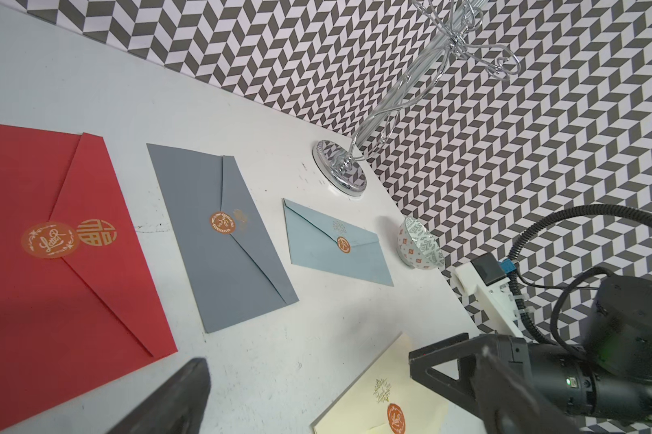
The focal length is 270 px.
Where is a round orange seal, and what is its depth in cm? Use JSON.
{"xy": [49, 239], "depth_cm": 20.9}
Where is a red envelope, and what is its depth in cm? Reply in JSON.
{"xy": [40, 314], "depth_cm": 18.3}
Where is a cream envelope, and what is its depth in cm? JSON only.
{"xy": [385, 404], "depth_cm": 32.6}
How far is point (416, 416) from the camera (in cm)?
34.6
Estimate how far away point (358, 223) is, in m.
0.545
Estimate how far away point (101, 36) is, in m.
0.376
